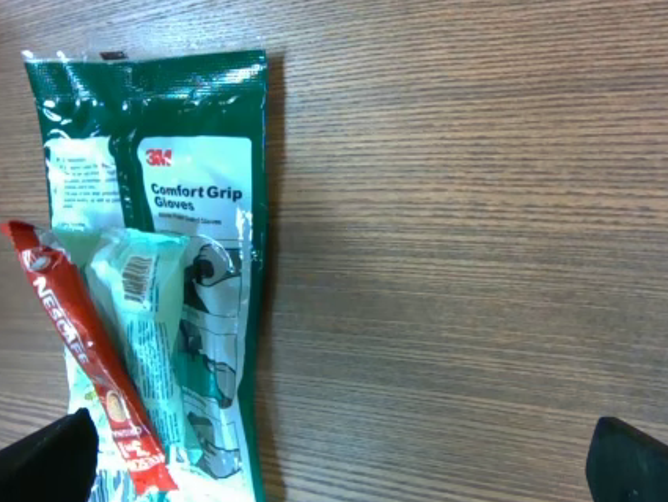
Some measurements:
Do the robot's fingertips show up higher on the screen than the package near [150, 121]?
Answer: No.
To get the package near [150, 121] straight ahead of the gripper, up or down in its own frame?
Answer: In the gripper's own frame, the vertical direction toward the package near [150, 121] is up.
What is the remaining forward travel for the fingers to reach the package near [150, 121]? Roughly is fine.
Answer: The gripper's remaining advance to be level with the package near [150, 121] is 18 centimeters.
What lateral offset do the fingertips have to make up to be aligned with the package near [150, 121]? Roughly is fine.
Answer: The sideways correction needed to align the end effector with the package near [150, 121] is 10 centimeters to the left.
